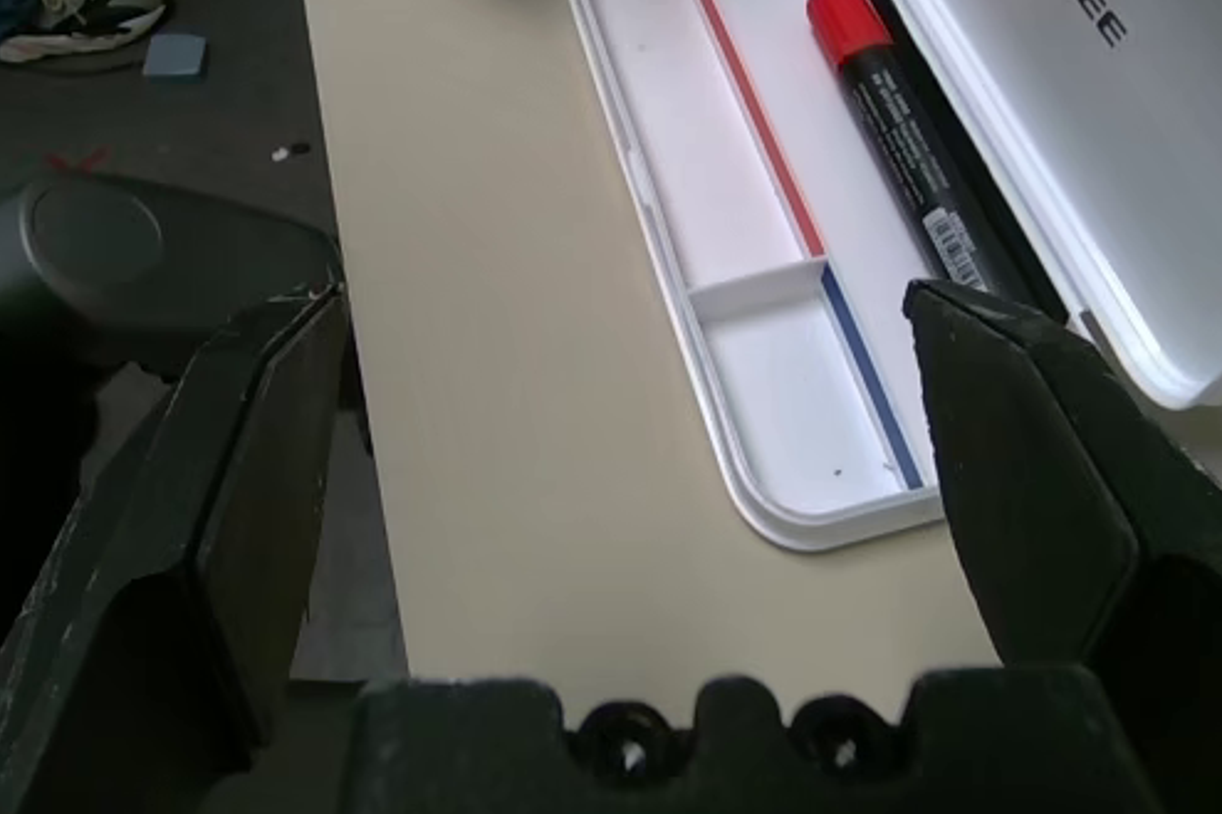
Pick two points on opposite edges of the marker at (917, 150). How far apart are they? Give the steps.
Actual size: about 1.6 cm
Endpoints: (884, 168), (940, 138)
Size in the image = sqrt((940 - 884)^2 + (168 - 138)^2) = 64 px
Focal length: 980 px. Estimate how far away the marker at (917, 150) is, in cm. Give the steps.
Depth = focal length * actual size / size in the image = 980 * 1.6 / 64 = 24.5 cm
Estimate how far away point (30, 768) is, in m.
0.062
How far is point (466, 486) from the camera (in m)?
0.231
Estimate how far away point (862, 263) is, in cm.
24.4
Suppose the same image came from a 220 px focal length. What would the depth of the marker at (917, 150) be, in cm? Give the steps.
Depth = focal length * actual size / size in the image = 220 * 1.6 / 64 = 5.5 cm
